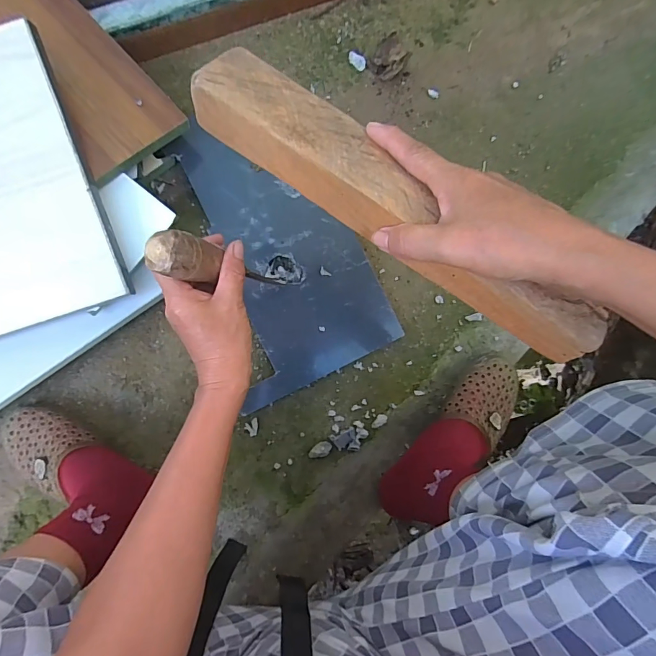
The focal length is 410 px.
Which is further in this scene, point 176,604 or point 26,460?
point 26,460

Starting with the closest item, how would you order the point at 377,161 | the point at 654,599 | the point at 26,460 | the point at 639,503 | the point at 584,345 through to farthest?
1. the point at 654,599
2. the point at 639,503
3. the point at 584,345
4. the point at 377,161
5. the point at 26,460

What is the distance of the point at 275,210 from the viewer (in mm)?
526

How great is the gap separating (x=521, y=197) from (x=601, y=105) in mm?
536

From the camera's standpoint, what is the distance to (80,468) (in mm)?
433

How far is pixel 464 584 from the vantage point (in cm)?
27.0

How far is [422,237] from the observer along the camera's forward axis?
245 mm

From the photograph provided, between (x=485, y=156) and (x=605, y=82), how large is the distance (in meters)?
0.228

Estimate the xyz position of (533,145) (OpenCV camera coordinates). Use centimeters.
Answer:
(29.3, -26.0, 59.0)

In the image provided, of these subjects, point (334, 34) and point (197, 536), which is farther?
point (334, 34)

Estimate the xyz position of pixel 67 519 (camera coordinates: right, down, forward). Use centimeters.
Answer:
(-24.1, 17.7, 38.3)

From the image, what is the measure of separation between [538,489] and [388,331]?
28.8cm

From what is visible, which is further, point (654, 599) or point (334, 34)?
point (334, 34)

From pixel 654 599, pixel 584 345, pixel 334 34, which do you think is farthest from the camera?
pixel 334 34

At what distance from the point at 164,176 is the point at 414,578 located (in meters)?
0.523

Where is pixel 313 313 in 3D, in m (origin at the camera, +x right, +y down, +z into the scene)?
(-0.019, -0.019, 0.522)

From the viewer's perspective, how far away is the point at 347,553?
75.2 centimetres

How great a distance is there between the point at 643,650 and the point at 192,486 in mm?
253

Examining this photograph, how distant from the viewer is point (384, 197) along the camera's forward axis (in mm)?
263

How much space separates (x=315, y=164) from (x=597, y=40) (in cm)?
63.3

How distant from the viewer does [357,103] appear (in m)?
0.575

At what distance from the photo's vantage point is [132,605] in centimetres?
24.5

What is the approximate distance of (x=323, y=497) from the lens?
1.708 feet
